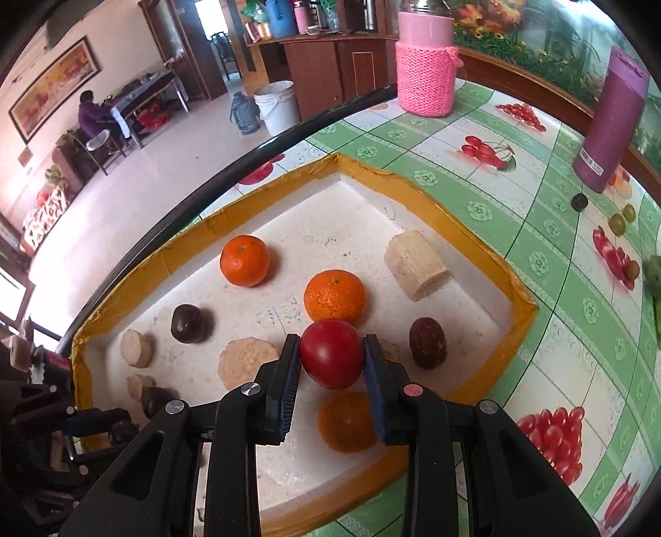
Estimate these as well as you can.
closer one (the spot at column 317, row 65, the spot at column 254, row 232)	spot at column 254, row 232
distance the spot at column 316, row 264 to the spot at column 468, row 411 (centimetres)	13.4
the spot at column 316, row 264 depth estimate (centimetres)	17.7
